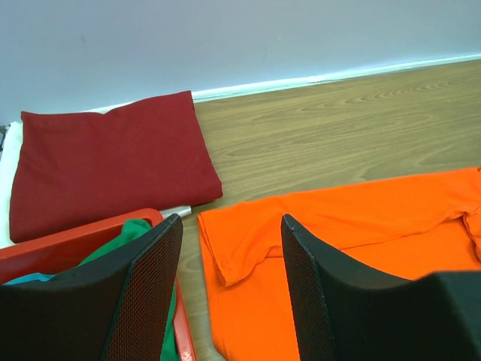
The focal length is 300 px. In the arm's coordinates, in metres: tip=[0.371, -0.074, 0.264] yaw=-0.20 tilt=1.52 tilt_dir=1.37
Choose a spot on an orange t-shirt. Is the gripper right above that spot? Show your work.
Orange t-shirt: pixel (411, 227)
Going straight down, the gripper lands at: (234, 323)
Gap right in the image ≈ 0.249 m
Gap up in the image ≈ 0.123 m
Image right, in the arm's axes = (cos(yaw), sin(yaw)) = (cos(-0.20), sin(-0.20)) = (0.980, -0.199)
Image up, in the arm's axes = (-sin(yaw), cos(yaw)) = (0.199, 0.980)
Move = gap right × image right + gap up × image up = 0.249 × (0.980, -0.199) + 0.123 × (0.199, 0.980) = (0.268, 0.071) m
New position = tip + move = (0.371, -0.074) + (0.268, 0.071) = (0.639, -0.003) m
Length of the move = √(0.268² + 0.071²) = 0.277 m
Lined up (within 0.02 m)? 0.277 ≥ 0.02, so no
